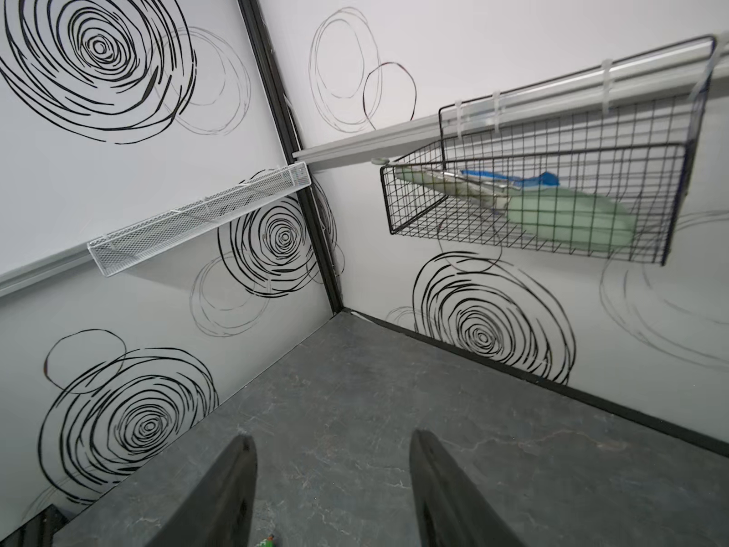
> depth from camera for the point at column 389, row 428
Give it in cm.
52.9 cm
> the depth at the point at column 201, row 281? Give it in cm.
65.9 cm
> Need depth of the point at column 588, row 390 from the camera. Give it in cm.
54.5 cm
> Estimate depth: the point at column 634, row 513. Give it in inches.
15.0 in
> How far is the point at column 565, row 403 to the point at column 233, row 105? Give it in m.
0.828 m
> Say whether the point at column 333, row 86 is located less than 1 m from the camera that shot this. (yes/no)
yes
